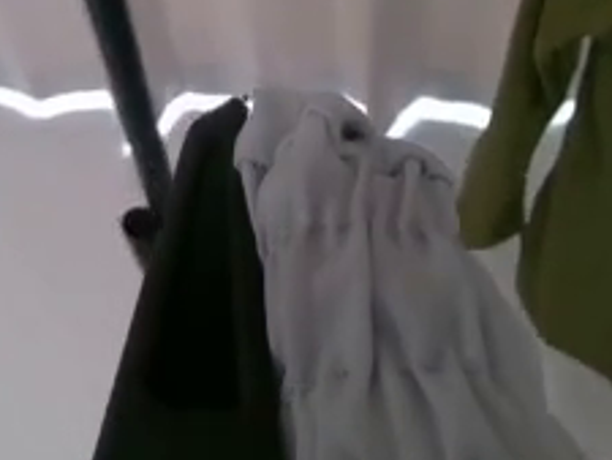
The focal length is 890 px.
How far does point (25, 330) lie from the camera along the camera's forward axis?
4.447ft

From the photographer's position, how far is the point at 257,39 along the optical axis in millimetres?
1419

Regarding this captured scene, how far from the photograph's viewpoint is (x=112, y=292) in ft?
4.534

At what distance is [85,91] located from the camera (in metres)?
1.524

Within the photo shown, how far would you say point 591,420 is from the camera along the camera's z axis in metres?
1.254

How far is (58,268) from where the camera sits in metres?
1.409

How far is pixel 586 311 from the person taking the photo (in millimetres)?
746

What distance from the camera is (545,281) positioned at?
797 millimetres
